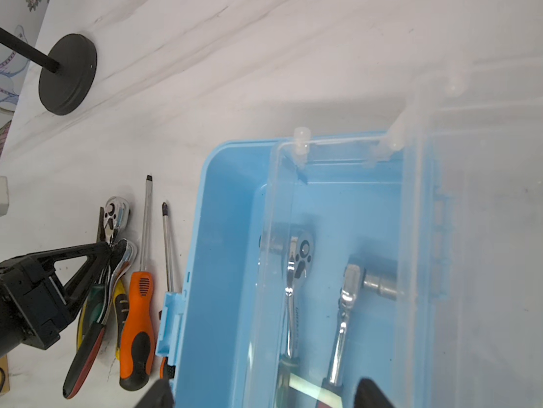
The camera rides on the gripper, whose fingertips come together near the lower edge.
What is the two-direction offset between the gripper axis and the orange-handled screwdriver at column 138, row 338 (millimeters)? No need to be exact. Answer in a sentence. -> Move the gripper 111 millimetres to the left and 147 millimetres down.
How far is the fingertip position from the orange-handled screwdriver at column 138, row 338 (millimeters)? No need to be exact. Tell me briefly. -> 246 millimetres away.
